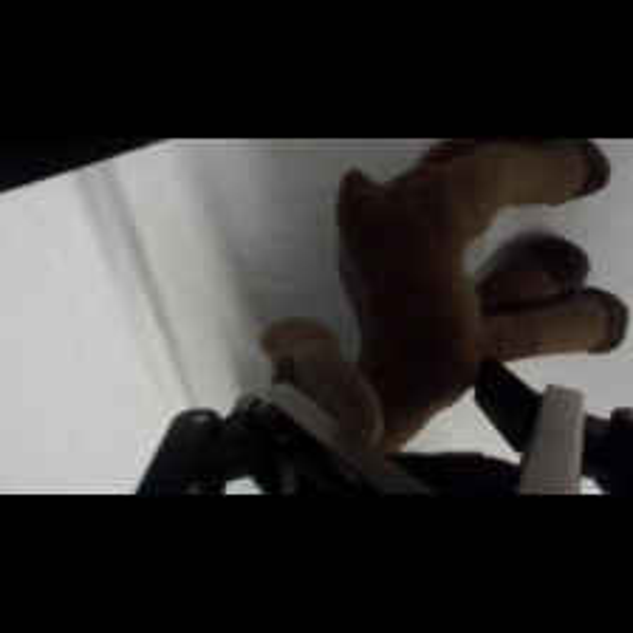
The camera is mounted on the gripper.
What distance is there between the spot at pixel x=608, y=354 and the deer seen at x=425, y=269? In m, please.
0.146 metres
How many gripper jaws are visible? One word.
Two
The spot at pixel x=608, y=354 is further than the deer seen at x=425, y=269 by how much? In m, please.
0.065 metres
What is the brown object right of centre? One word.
Plushie
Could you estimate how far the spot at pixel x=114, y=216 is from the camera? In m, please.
0.181 metres
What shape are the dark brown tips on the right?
Rounded, blunt ends
